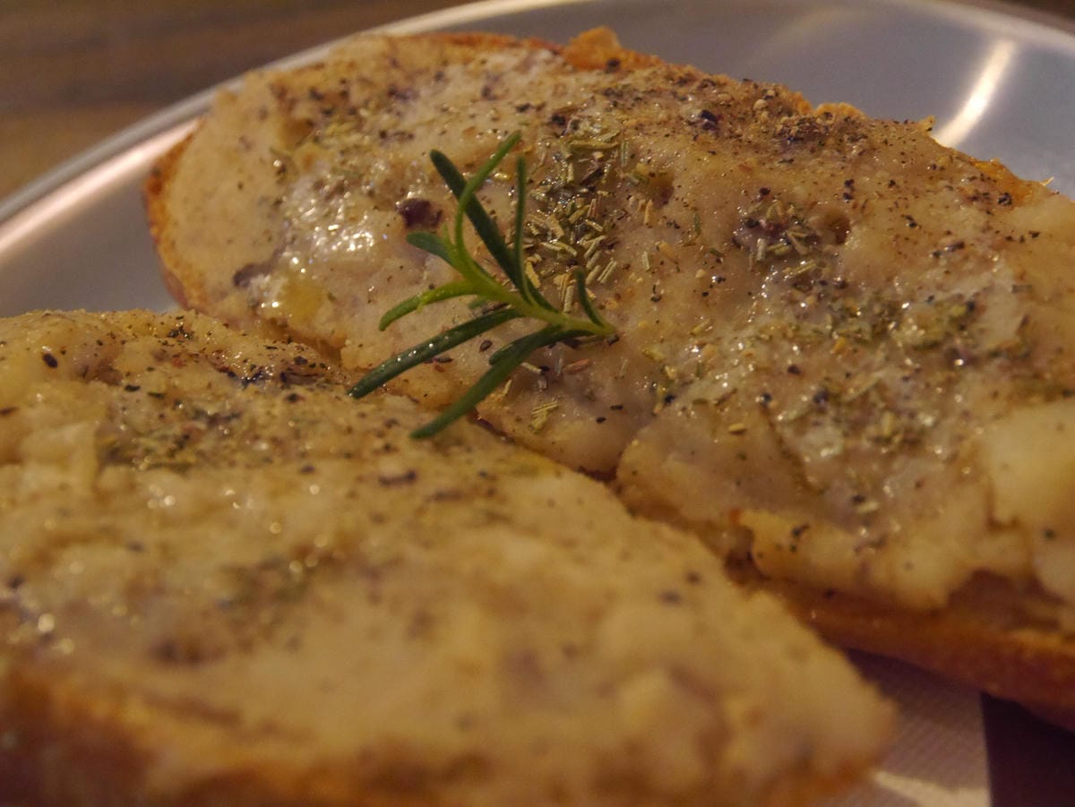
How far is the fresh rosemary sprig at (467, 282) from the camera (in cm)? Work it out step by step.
Endpoints: (349, 392), (585, 276)
Physical span: about 3.7 cm
Apparent span = sqrt((585 - 349)^2 + (392 - 276)^2) = 263 px
Focal length: about 2670 px
Depth = focal length * physical span / apparent span = 2670 * 3.7 / 263 = 37.6 cm
